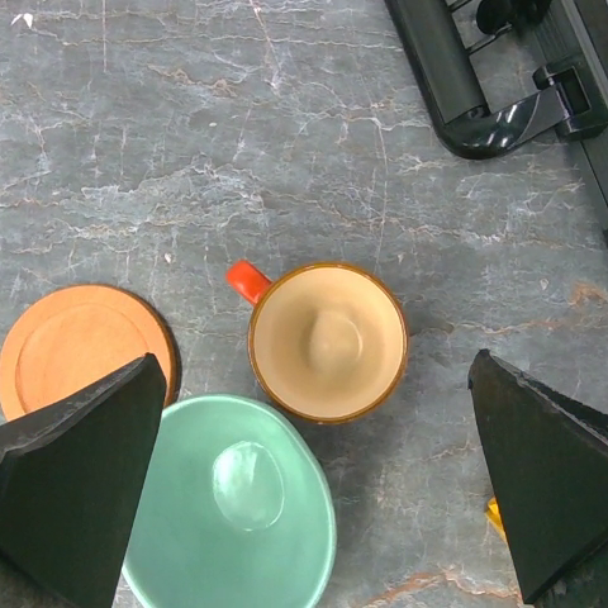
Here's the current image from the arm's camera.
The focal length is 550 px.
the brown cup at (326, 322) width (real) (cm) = 6.4
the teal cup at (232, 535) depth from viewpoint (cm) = 25.9
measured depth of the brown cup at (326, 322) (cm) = 22.5
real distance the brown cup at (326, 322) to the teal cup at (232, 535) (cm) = 11.7
